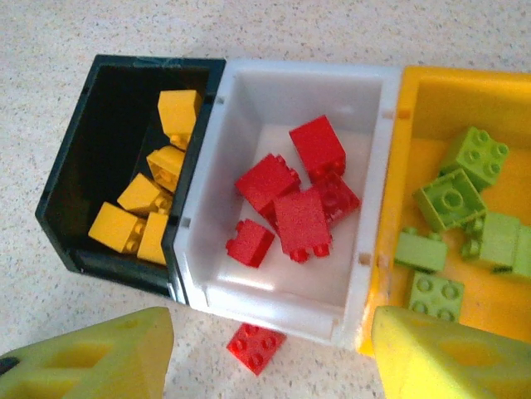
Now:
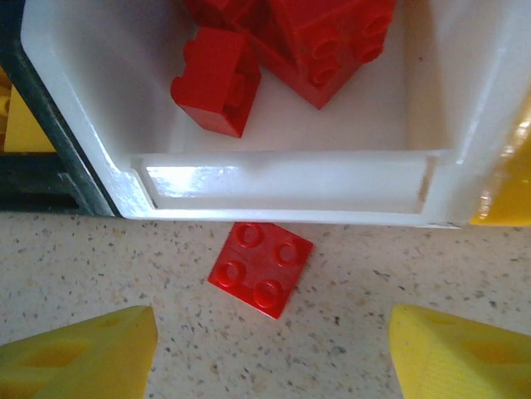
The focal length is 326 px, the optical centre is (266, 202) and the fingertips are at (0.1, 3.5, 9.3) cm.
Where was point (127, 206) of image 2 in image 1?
[194, 303]
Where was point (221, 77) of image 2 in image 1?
[252, 246]
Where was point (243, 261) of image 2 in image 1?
[245, 340]
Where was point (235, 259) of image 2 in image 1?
[241, 339]
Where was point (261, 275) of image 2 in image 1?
[253, 350]
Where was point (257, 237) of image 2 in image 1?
[254, 331]
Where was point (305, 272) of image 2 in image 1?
[277, 352]
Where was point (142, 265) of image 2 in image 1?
[191, 327]
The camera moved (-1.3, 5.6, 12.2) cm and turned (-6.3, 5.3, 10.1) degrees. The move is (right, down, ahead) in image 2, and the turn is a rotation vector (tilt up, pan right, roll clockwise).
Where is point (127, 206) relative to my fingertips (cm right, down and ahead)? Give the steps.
Same point in image 1: (194, 303)
Lens distortion: small
With the camera's turn undone = (194, 303) rotated by (6.3, -5.3, -10.1) degrees = (180, 280)
Disparity in y = 280 - 206 = 74 px
Pixels from centre = 280 - 202 = 78 px
Depth = (focal length * move down - pixels from centre * move ahead) / disparity = (326 * 5.6 - 78 * 12.2) / 74 = (1825.6 - 951.6) / 74 = 874 / 74 = 11.8 cm
Right of the camera = (x - centre x) * depth / focal length = (127 - 266) * 11.8 / 326 = -5.0 cm
Down from the camera = (y - centre y) * depth / focal length = (206 - 202) * 11.8 / 326 = 0.1 cm
Offset = (right, down, depth) - fingertips = (-5.0, 0.1, 11.8) - (0.1, 3.5, 9.3) = (-5.1, -3.4, 2.5) cm
Would closing now pinch that exact spot? no
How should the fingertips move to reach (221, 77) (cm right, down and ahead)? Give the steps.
Same point in image 1: (252, 246)
Lens distortion: small
With the camera's turn undone = (252, 246) rotated by (6.3, -5.3, -10.1) degrees = (227, 215)
Disparity in y = 215 - 77 = 138 px
Pixels from centre = 215 - 202 = 13 px
Depth = (focal length * move down - pixels from centre * move ahead) / disparity = (326 * 5.6 - 13 * 12.2) / 138 = (1825.6 - 158.6) / 138 = 1667 / 138 = 12.1 cm
Right of the camera = (x - centre x) * depth / focal length = (221 - 266) * 12.1 / 326 = -1.7 cm
Down from the camera = (y - centre y) * depth / focal length = (77 - 202) * 12.1 / 326 = -4.6 cm
Offset = (right, down, depth) - fingertips = (-1.7, -4.6, 12.1) - (0.1, 3.5, 9.3) = (-1.8, -8.1, 2.8) cm
Would closing now pinch that exact spot? no
